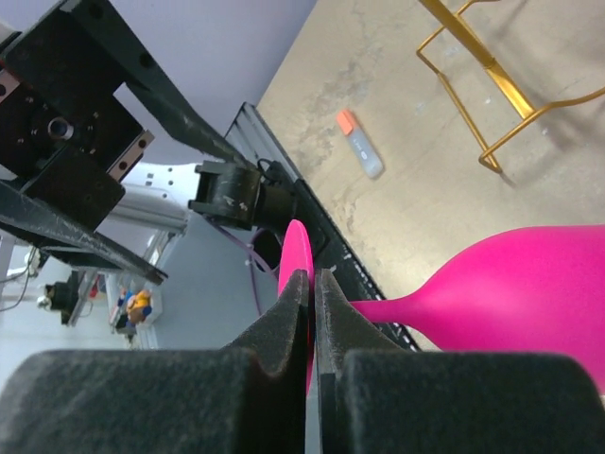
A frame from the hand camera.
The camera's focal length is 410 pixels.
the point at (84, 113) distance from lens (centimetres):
24.4
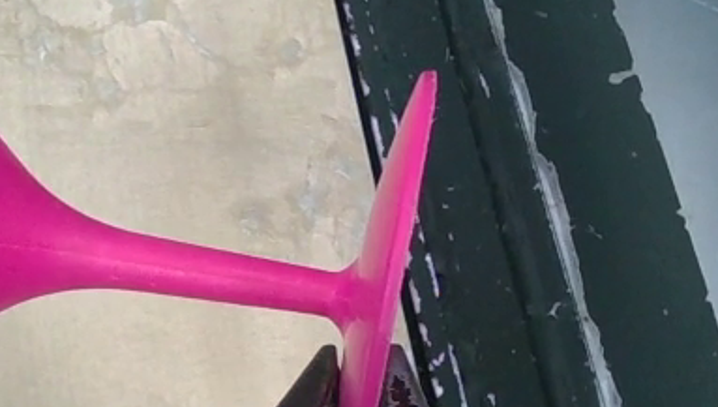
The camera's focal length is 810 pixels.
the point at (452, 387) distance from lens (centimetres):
30.1
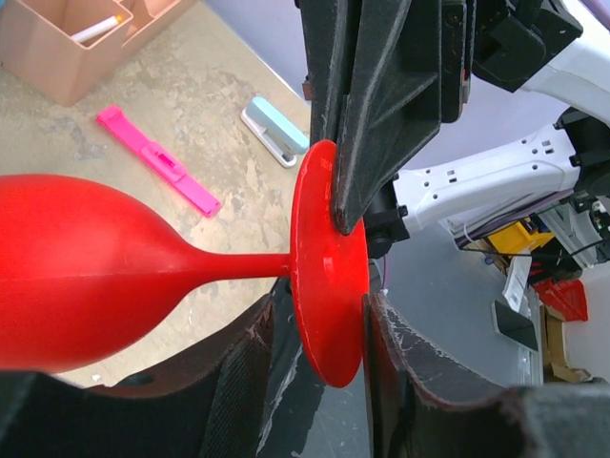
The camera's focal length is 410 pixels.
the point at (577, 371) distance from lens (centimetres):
234.4
